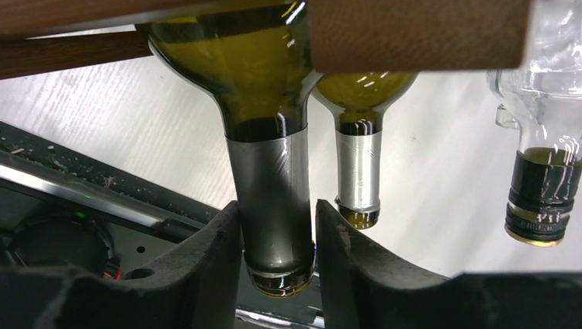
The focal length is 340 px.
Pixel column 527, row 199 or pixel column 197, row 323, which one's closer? Pixel column 197, row 323.
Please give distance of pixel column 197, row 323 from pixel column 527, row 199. 19.3 cm.
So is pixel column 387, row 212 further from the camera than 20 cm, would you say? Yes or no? Yes.
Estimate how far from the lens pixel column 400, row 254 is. 38.1 cm.
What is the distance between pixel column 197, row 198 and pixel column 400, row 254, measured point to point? 23.9 cm.
